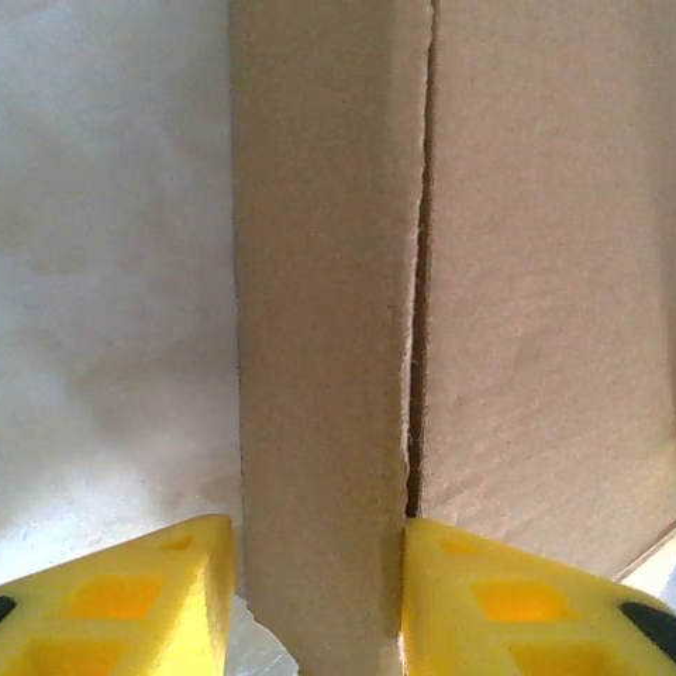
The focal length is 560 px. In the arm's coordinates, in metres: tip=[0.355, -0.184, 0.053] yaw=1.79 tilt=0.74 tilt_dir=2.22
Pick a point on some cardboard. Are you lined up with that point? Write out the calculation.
Cardboard: at (490, 193)
Going straight down, the gripper lands at: (203, 473)
Error right in the image: about 0.043 m
Error up in the image: about 0.060 m
Image right, in the arm's axes = (cos(yaw), sin(yaw)) = (cos(1.79), sin(1.79)) = (-0.217, 0.976)
Image up, in the arm's axes = (-sin(yaw), cos(yaw)) = (-0.976, -0.217)
Move = error right * image right + error up * image up = 0.043 * (-0.217, 0.976) + 0.060 * (-0.976, -0.217) = (-0.068, 0.029) m
Goal = tip + move = (0.355, -0.184) + (-0.068, 0.029) = (0.287, -0.155) m
Distance to move = sqrt((-0.068)^2 + 0.029^2) = 0.074 m
Lined up (within 0.02 m)? 0.074 >= 0.02, so no
